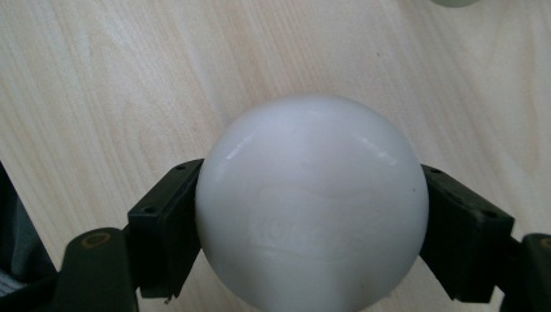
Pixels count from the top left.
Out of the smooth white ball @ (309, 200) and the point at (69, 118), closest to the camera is the smooth white ball @ (309, 200).
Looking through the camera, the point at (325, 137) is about 7 cm away.
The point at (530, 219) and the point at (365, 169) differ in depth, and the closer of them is the point at (365, 169).
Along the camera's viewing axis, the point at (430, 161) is 14 cm out.
